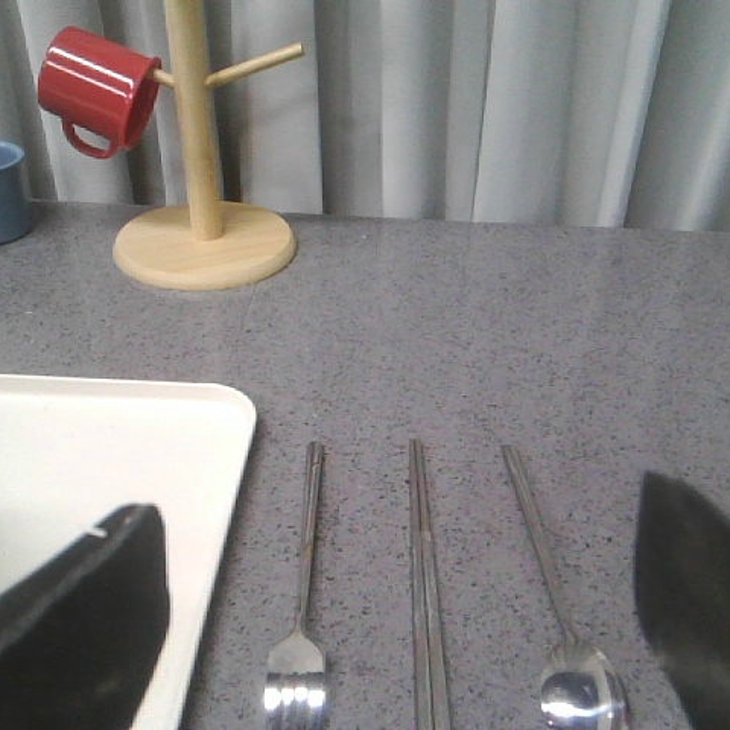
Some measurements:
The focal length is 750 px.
Prompt: Which word wrongly describes where the fork near (294, 698) is relative to the spoon near (581, 688), left or right?
Response: right

Prompt: If the fork near (294, 698) had been mistakenly moved to exactly where the spoon near (581, 688) is, which way would it need to go back in the image, right or left?
Response: left

